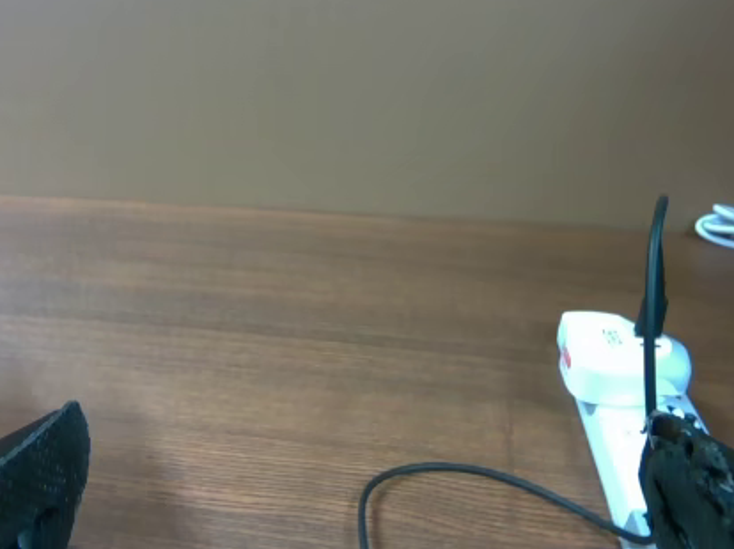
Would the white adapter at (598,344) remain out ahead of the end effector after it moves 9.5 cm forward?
yep
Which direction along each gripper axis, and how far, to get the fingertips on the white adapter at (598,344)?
Shift 13.6 cm right, 13.1 cm down and 21.0 cm forward.
